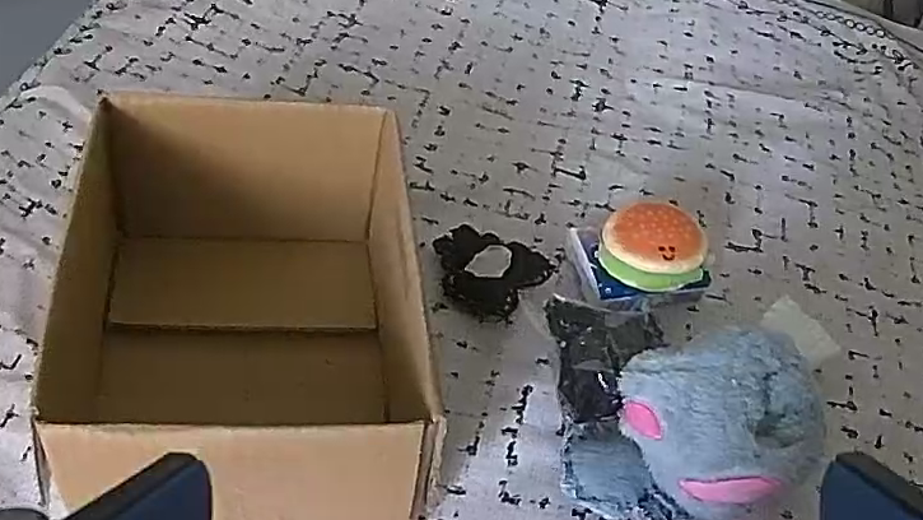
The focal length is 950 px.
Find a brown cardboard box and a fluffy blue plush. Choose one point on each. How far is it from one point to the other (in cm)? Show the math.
Brown cardboard box: at (237, 296), depth ≈ 48.3 cm
Fluffy blue plush: at (725, 422), depth ≈ 39.7 cm
Offset in the image plane ≈ 24.2 cm
Depth offset = 48.3 - 39.7 = 8.6 cm
Total distance = √(offset in the image plane² + depth offset²) = √(24.2² + 8.6²) = 25.7 cm
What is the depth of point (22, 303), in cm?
44.6
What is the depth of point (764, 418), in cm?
42.2
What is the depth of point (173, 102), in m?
0.45
